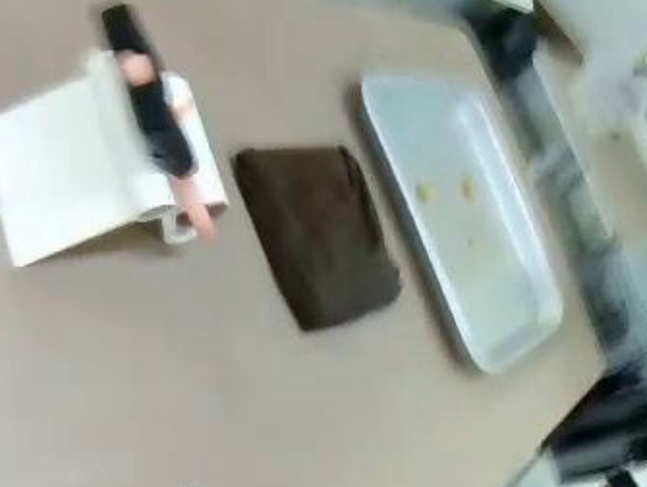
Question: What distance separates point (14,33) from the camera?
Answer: 47.7 cm

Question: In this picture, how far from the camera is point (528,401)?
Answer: 82.5 cm

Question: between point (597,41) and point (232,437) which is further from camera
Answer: Point (597,41)

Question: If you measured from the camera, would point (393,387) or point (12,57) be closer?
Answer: Point (12,57)

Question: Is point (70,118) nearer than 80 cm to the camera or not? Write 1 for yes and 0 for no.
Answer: 1

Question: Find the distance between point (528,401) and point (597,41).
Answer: 340.7 cm

